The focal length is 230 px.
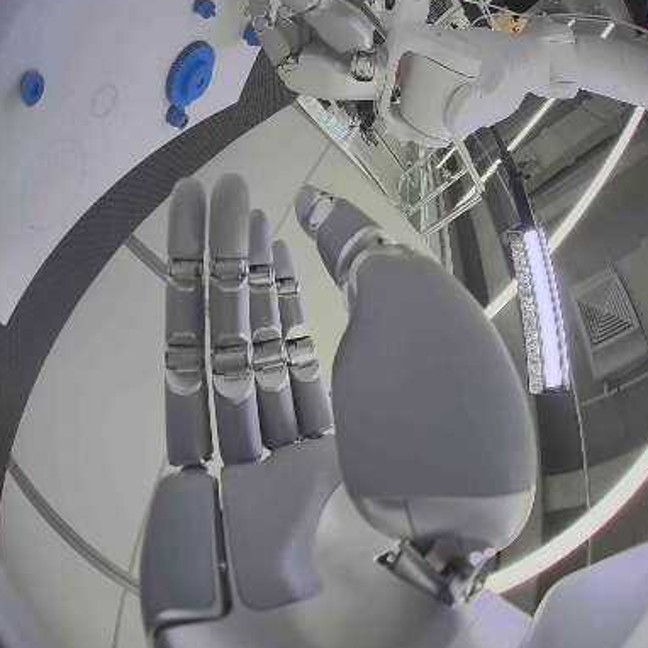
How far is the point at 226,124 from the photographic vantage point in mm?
315

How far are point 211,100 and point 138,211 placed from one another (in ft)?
0.496

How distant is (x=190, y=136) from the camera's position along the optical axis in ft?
0.815

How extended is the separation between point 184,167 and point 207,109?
0.297ft

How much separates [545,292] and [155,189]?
2.888ft

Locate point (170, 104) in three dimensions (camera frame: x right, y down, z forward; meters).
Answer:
(-0.152, -0.164, 0.152)

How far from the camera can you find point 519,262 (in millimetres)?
507

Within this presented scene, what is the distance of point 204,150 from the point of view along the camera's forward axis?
0.309m

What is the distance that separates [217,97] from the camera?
0.751 feet

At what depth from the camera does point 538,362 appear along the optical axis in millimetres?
439

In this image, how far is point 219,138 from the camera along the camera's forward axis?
0.327 meters

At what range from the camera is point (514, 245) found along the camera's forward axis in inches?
20.40

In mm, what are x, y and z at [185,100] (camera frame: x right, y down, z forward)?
(-135, -165, 154)

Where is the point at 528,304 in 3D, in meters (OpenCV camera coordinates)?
(0.568, -0.033, 0.483)

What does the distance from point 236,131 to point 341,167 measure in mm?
872

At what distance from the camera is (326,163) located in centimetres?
112.7
